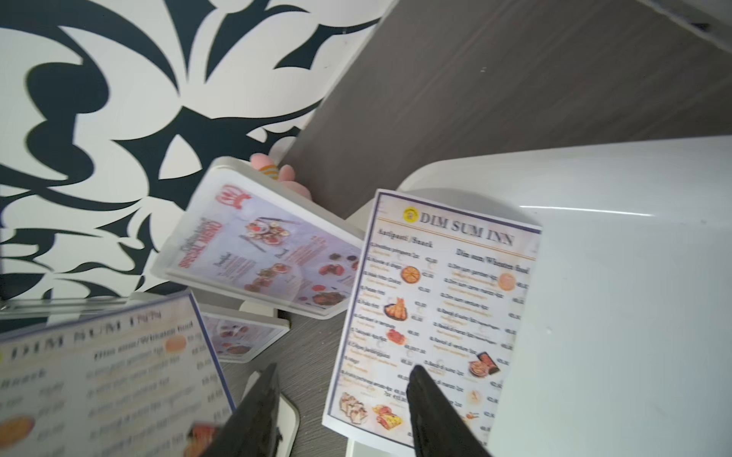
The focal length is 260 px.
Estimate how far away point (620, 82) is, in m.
0.195
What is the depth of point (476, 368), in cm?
22.0
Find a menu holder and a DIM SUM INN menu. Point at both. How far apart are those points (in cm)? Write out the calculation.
Menu holder: pixel (255, 243), depth: about 21.8 cm
DIM SUM INN menu: pixel (435, 308), depth: about 21.9 cm
Offset across the image: about 16.2 cm
Depth offset = 21.9 - 21.8 = 0.1 cm
Distance = sqrt(offset across the image^2 + depth offset^2) = sqrt(16.2^2 + 0.1^2) = 16.2 cm
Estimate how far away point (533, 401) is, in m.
0.200
